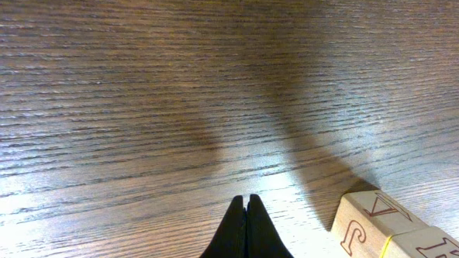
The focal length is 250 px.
Distance between end-effector fingertips and the block @ (373, 218), in centimeters?

Approximately 6.6 centimetres.

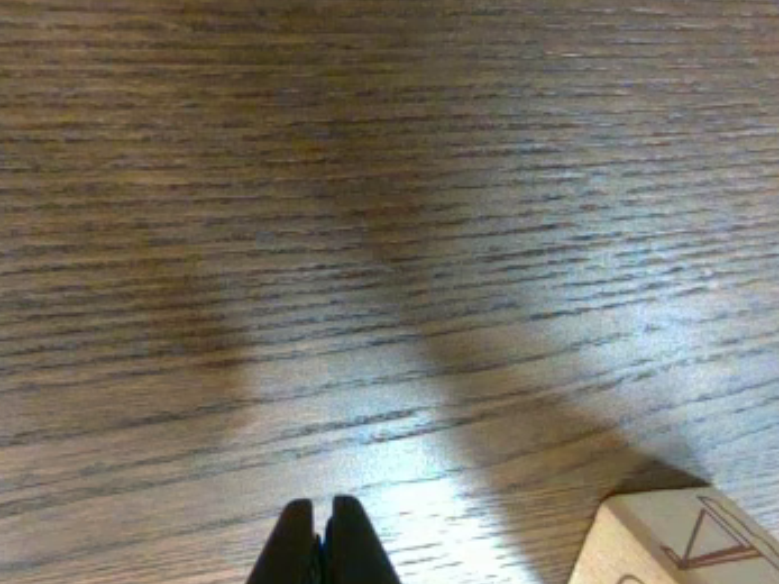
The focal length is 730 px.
Distance between end-effector fingertips and the block @ (683, 576), in centimeters?

Approximately 6.5 centimetres.

